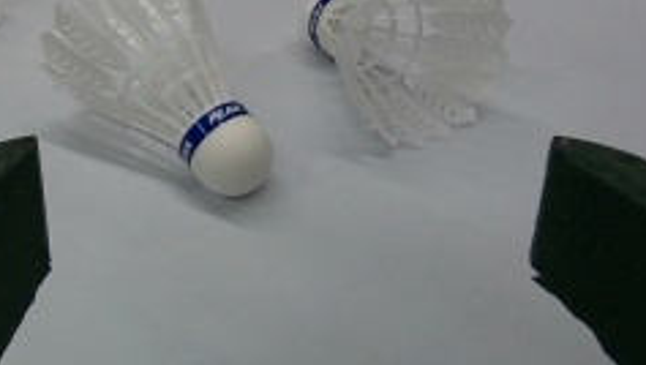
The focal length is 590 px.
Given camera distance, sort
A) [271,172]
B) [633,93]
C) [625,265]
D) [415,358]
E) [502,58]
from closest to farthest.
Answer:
[625,265] < [415,358] < [271,172] < [502,58] < [633,93]

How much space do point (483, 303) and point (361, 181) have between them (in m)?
0.053

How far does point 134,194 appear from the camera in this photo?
18.4 centimetres

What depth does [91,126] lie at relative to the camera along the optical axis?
8.13 inches

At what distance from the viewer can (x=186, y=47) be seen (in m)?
0.180

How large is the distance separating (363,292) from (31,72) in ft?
0.537

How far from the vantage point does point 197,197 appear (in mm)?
185

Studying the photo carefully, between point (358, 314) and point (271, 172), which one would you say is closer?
point (358, 314)

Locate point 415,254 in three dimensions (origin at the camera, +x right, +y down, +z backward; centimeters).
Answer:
(2.5, 2.0, -17.5)

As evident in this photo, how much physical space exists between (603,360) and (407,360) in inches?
1.83

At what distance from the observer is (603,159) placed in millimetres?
92

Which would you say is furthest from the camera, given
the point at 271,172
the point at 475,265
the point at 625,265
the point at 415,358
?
the point at 271,172

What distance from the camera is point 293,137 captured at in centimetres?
21.0

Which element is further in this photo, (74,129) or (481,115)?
(481,115)

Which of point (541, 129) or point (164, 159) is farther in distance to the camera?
point (541, 129)

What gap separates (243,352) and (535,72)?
167 mm

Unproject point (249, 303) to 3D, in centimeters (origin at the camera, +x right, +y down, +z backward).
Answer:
(-2.0, 3.2, -15.9)

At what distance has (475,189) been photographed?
196 millimetres

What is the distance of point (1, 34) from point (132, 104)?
117 millimetres

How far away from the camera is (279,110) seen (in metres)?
0.220

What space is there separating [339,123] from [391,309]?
0.078 m

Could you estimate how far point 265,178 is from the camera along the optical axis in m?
0.184

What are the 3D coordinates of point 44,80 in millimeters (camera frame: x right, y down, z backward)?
(-113, -41, -225)
